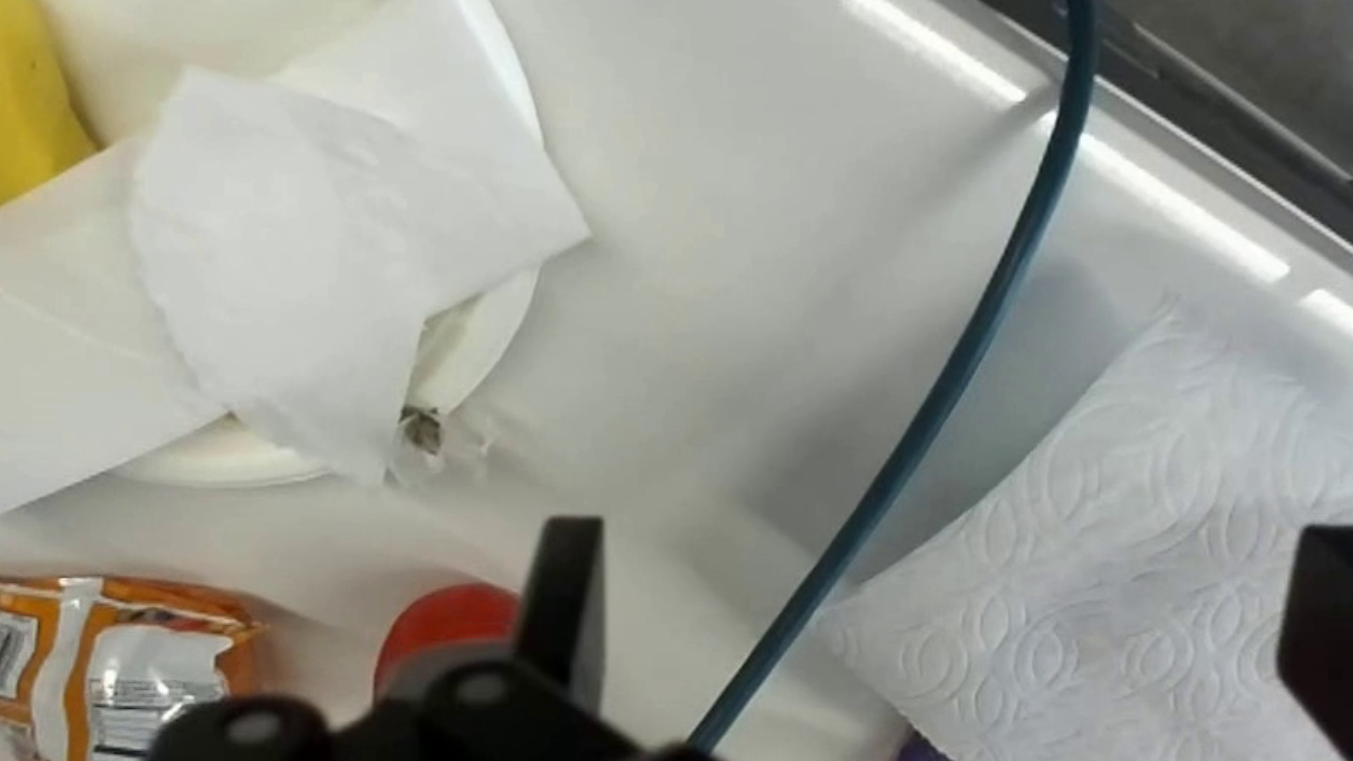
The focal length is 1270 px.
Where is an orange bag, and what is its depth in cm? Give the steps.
Location: (92, 654)
Endpoints: (3, 728), (235, 599)
Apparent size = √((235 − 3)² + (728 − 599)²) = 265 px
Physical size ≈ 9.6 cm
Depth = focal length × physical size / apparent size = 1270 × 9.6 / 265 = 46.0 cm
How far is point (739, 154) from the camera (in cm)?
38.4
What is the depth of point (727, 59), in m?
0.37
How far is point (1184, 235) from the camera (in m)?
0.40
